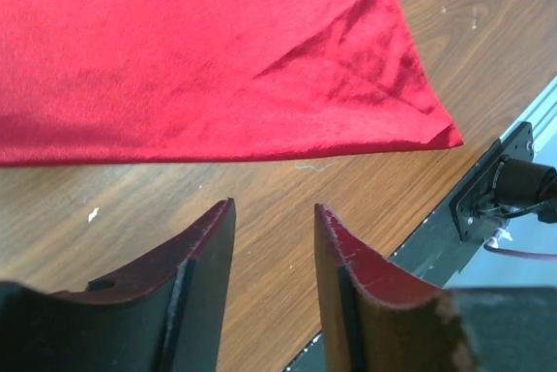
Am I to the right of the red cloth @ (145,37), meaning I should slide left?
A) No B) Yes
B)

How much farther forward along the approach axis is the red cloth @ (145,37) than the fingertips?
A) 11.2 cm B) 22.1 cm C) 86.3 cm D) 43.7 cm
A)

